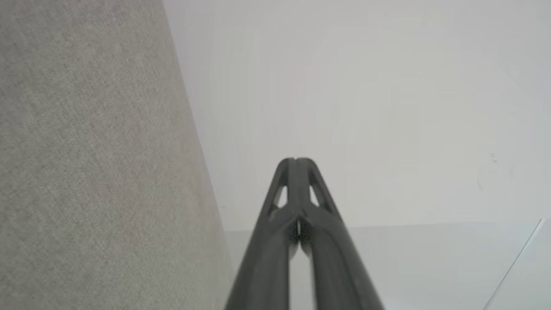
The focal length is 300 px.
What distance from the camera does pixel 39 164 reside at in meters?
0.174

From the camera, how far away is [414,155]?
634mm

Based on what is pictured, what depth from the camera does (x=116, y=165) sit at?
0.242 meters

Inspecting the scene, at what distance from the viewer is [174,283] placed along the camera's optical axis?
1.148 feet

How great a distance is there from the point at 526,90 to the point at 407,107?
19.9cm

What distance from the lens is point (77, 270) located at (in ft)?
0.677

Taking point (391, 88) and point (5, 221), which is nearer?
point (5, 221)

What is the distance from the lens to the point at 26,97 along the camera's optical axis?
0.537 feet

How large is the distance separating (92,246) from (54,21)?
0.487 feet

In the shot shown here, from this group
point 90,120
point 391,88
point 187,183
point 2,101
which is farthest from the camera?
point 391,88

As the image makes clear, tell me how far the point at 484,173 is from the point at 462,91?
237 mm

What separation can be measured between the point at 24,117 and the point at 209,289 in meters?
0.388

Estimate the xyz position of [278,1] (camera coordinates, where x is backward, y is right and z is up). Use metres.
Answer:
(-0.474, 0.003, 0.253)

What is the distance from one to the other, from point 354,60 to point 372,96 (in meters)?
0.084

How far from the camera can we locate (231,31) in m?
0.515

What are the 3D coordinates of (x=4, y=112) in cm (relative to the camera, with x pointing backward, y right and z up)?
(-15.2, -13.4, 2.1)

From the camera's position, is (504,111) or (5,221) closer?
(5,221)

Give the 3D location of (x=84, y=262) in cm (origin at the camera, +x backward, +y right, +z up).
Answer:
(-21.2, -12.5, -7.0)

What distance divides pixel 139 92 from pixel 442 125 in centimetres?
54.0

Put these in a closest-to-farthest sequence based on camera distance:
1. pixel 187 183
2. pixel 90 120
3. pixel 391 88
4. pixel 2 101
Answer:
pixel 2 101, pixel 90 120, pixel 187 183, pixel 391 88

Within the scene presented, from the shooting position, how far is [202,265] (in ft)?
1.482

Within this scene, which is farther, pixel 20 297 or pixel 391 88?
pixel 391 88

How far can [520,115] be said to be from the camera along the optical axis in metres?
0.510
